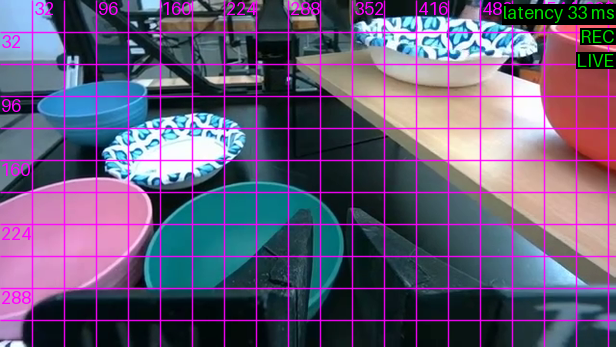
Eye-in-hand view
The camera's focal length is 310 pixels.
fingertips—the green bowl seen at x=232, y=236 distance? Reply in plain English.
Straight-line range from the fingertips to the green bowl seen at x=232, y=236: 21.8 cm.

